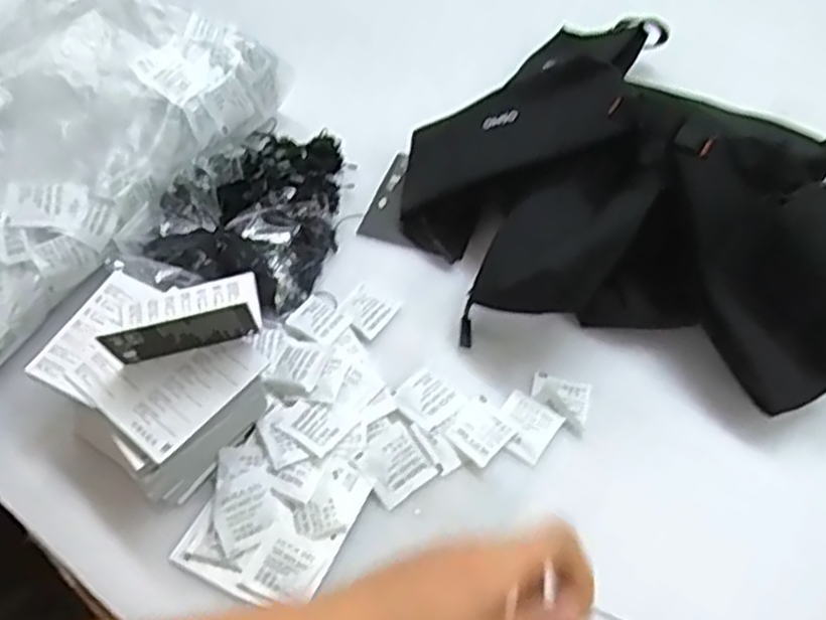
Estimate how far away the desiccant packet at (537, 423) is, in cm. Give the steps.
Edges: (500, 407), (551, 441)
Physical size: about 4.1 cm
Size in pixels = sqrt((551 - 500)^2 + (441 - 407)^2) = 61 px
Focal length: about 750 px
Depth = focal length * physical size / size in pixels = 750 * 4.1 / 61 = 50.4 cm
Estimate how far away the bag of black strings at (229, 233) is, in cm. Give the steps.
Edges: (117, 241), (336, 241)
Physical size: about 17.1 cm
Size in pixels = 336 - 117 = 219 px
Depth = focal length * physical size / size in pixels = 750 * 17.1 / 219 = 58.6 cm
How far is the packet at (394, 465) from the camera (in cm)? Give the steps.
Edges: (376, 432), (419, 489)
Physical size: about 4.6 cm
Size in pixels = sqrt((419 - 376)^2 + (489 - 432)^2) = 71 px
Depth = focal length * physical size / size in pixels = 750 * 4.6 / 71 = 48.6 cm
